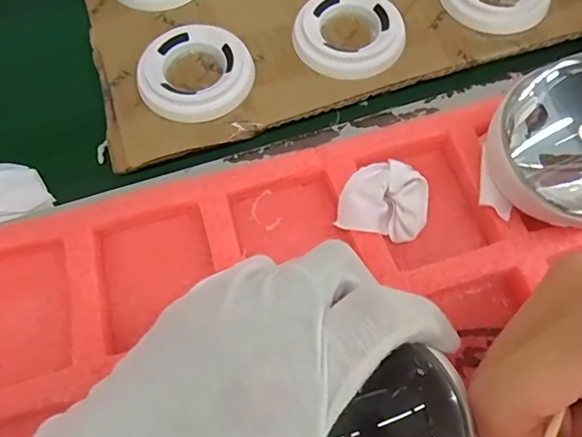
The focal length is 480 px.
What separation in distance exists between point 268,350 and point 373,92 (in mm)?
210

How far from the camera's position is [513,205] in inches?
9.41

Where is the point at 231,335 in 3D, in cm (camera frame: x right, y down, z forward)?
(-1.8, 3.6, 14.7)

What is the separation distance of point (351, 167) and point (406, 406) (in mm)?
129

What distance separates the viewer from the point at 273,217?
255 mm

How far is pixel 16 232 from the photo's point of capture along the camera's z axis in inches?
9.64

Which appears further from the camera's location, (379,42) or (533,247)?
(379,42)

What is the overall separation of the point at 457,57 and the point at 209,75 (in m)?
0.161

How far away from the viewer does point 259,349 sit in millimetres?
143

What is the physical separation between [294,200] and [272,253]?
0.031m

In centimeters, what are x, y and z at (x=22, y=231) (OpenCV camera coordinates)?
(-13.6, 0.6, 24.5)

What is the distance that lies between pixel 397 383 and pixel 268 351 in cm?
5.2

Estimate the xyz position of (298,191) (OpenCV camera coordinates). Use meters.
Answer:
(0.004, -0.015, 0.261)

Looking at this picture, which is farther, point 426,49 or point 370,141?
point 426,49

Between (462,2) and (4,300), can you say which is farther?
(462,2)

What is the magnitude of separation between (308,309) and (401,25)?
0.767 feet

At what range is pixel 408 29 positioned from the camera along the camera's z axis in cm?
32.1

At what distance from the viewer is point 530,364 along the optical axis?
14.2 centimetres

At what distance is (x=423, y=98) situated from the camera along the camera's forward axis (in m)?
0.309

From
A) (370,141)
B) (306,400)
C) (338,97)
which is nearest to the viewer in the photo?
(306,400)

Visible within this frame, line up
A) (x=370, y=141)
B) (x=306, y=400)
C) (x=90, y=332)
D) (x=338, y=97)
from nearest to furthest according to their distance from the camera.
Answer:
1. (x=306, y=400)
2. (x=90, y=332)
3. (x=370, y=141)
4. (x=338, y=97)

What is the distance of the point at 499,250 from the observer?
234 millimetres

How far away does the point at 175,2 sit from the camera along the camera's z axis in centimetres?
33.4
